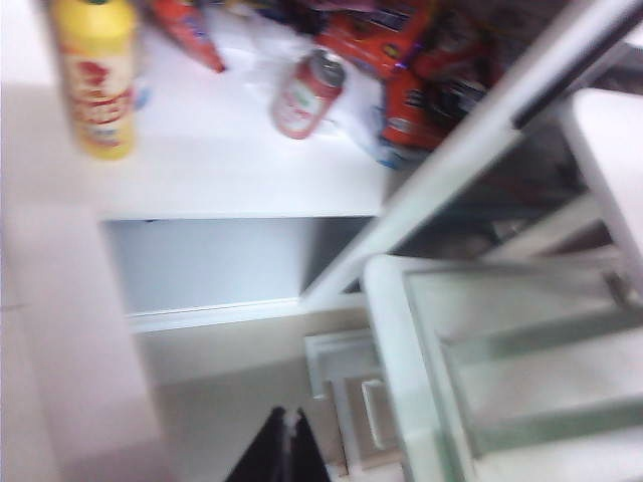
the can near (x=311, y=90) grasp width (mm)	60
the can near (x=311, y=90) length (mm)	127
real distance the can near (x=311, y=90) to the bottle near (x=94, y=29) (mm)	250
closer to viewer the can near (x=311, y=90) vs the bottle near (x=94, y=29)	bottle
